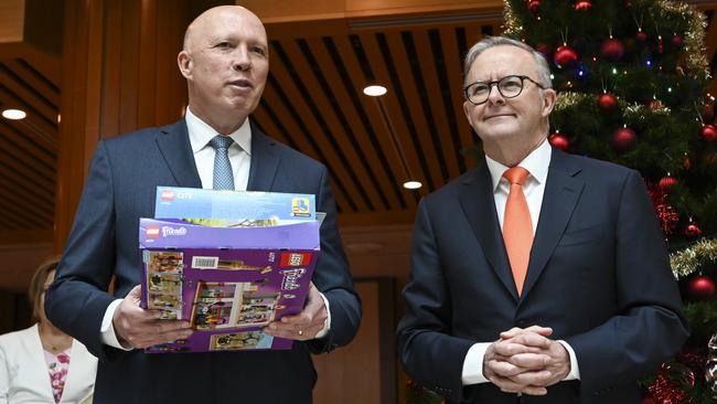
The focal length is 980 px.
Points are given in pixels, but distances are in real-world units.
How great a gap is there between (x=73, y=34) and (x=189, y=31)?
3.88 meters

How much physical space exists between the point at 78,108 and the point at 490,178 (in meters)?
3.79

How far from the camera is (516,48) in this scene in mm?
2705

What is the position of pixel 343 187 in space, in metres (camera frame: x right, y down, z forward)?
(-0.16, -0.16, 10.41)

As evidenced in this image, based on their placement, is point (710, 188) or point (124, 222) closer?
point (124, 222)

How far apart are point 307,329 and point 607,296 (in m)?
0.78

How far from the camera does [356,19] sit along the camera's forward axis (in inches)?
245

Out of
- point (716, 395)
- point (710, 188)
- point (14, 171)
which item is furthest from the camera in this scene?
point (14, 171)

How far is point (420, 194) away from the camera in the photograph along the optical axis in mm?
10766

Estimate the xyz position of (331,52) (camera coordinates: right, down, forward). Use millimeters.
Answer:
(-192, -1062, 6977)

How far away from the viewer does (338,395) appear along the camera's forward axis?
1359cm

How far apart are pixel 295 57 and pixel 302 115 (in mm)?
1236

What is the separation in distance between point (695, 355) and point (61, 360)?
234 centimetres

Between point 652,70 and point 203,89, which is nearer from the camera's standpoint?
point 203,89

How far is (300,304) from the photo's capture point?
210cm

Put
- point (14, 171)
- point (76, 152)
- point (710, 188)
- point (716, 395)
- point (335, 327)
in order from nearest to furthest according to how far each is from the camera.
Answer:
1. point (335, 327)
2. point (716, 395)
3. point (710, 188)
4. point (76, 152)
5. point (14, 171)

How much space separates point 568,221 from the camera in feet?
8.05

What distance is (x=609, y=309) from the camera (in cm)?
243

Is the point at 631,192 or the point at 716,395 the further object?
the point at 716,395

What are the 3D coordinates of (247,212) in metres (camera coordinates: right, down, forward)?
(-0.23, 0.02, 2.00)

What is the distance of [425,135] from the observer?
28.4ft

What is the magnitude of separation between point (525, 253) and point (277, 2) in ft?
13.7

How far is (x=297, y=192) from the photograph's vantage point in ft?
8.30
